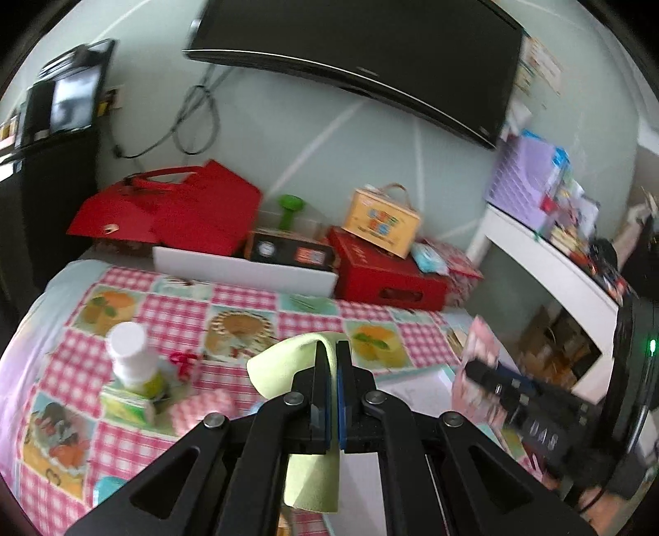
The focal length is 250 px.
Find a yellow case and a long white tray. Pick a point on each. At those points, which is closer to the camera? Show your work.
Yellow case: pixel (381, 221), depth ≈ 67.8 cm
Long white tray: pixel (243, 266), depth ≈ 49.1 cm
Compare the depths: 49.1 < 67.8
Closer: long white tray
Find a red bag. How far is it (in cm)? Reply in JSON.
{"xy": [173, 206], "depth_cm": 41.5}
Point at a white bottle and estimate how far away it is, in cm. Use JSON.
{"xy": [132, 359], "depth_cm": 18.5}
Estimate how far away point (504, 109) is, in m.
0.49
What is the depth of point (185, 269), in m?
0.47
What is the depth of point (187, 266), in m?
0.47
